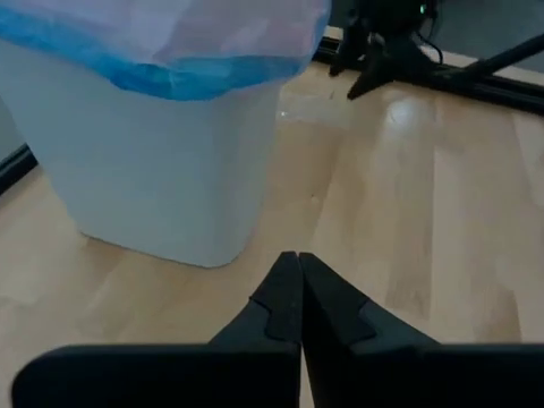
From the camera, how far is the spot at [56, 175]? around 30.9 centimeters
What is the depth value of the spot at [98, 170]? around 28.5 centimeters
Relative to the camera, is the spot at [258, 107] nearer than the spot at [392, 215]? yes
